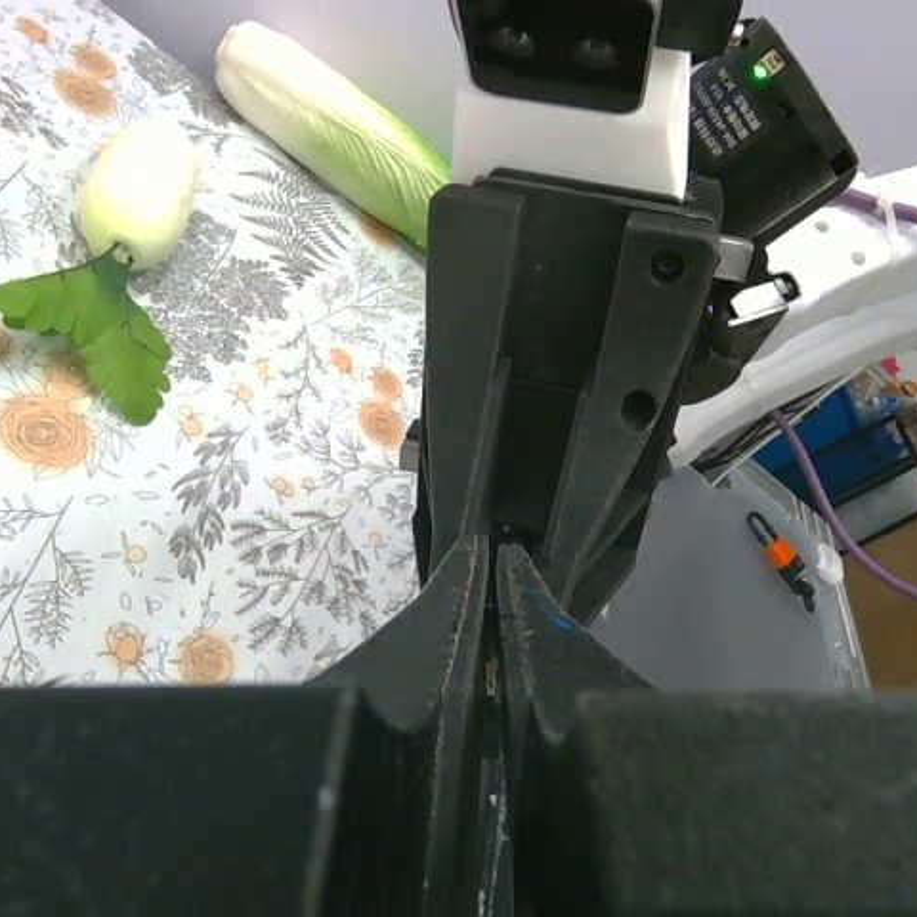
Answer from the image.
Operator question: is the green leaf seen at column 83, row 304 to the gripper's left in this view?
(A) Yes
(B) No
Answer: A
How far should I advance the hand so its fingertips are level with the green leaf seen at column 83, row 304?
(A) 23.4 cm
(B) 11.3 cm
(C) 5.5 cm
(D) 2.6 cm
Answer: A
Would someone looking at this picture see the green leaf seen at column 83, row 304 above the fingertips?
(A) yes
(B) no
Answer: A
